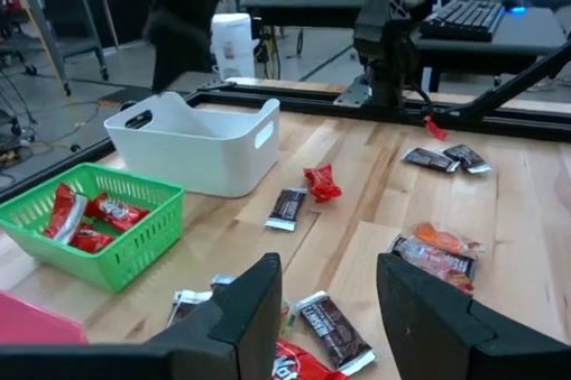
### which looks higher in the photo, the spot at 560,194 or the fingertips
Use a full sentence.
The spot at 560,194 is higher in the photo.

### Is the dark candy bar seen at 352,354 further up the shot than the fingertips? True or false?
False.

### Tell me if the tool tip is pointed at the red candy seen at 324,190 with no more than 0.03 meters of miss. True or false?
false

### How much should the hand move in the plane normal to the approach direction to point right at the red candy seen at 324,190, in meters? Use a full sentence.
The in-plane displacement from the gripper axis to the red candy seen at 324,190 amounts to 0.020 meters to the right and 0.069 meters down.

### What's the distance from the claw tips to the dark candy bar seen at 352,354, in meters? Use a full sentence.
From the fingertips, the distance to the dark candy bar seen at 352,354 comes to 0.169 meters.

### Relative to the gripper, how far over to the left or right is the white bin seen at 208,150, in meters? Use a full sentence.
In the left-right direction, the white bin seen at 208,150 is displaced from the claw by 0.109 meters to the left.

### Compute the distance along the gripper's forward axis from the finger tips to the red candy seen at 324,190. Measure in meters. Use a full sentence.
Measured along the approach axis, the fingertips are short of the red candy seen at 324,190 by 0.295 meters.

